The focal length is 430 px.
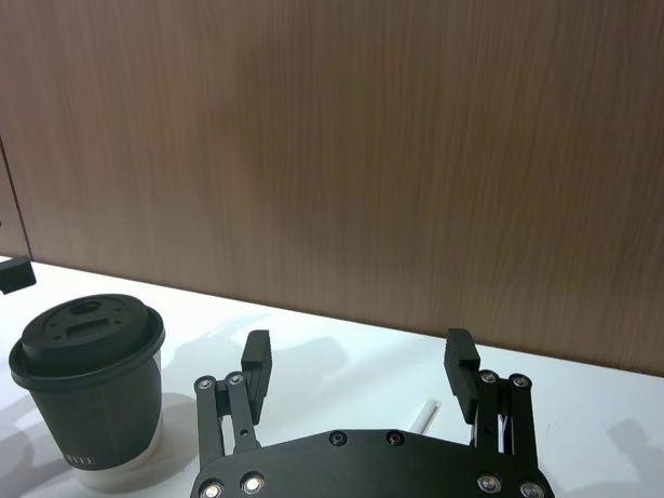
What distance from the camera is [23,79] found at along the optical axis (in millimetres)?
500

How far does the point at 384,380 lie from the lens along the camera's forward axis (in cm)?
38.7

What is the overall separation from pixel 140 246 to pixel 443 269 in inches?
14.90

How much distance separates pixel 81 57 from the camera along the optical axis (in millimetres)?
463

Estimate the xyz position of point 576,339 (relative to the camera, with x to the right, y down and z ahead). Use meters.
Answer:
(0.236, 0.088, 0.408)

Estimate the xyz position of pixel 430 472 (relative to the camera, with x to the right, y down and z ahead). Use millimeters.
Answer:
(24, 55, 103)

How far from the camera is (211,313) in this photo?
497 millimetres

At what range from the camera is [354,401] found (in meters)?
0.362

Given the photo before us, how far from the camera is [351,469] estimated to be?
0.105 meters

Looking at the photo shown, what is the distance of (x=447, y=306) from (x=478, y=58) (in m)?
0.234

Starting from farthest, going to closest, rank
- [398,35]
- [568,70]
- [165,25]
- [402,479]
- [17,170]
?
[17,170], [165,25], [398,35], [568,70], [402,479]

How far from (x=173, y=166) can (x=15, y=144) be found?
0.243m

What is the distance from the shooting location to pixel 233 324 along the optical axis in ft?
1.559

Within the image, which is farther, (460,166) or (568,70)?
(460,166)

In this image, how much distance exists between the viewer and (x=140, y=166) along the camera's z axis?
1.626 feet

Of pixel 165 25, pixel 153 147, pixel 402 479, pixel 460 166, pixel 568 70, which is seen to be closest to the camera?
pixel 402 479

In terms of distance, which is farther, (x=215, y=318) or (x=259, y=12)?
(x=215, y=318)

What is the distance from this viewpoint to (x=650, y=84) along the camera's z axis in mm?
313

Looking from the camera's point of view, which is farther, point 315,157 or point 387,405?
point 315,157

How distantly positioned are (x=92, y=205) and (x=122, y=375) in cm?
37.0

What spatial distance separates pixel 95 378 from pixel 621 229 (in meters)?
0.409

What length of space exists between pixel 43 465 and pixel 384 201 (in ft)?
1.134

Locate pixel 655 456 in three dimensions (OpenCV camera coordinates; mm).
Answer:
(241, 154, 314)
